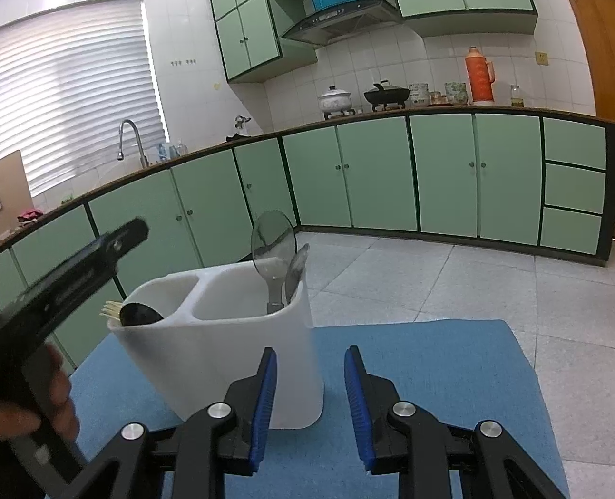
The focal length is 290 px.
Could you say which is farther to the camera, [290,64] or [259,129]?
[259,129]

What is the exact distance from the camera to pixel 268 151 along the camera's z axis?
191.3 centimetres

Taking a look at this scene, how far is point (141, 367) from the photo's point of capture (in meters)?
0.18

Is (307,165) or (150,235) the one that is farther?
(307,165)

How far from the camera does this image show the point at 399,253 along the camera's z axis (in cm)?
156.0

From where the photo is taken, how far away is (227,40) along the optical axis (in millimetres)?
1914

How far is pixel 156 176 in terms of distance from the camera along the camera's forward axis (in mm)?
1298

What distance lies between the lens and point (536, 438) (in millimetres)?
132

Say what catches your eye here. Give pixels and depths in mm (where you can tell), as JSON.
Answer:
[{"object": "black spoon", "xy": [139, 315], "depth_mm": 179}, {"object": "white two-compartment utensil holder", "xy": [234, 365], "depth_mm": 169}, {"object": "metal spoon", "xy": [297, 268], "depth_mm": 180}, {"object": "pale wooden fork", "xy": [112, 311]}, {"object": "blue mat", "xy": [429, 384], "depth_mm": 216}, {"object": "clear plastic spoon", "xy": [273, 242]}]

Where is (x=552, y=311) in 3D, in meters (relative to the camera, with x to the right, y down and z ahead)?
(0.975, 0.216, 0.835)

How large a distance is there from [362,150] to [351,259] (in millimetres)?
649

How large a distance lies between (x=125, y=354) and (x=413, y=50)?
7.323ft

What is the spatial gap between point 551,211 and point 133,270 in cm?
210.9

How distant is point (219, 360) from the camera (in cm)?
16.9

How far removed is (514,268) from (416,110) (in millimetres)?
945

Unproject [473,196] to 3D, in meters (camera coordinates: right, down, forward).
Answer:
(0.870, -0.302, 1.346)

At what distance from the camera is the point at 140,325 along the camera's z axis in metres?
0.17

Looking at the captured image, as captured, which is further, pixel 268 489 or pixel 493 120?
pixel 493 120
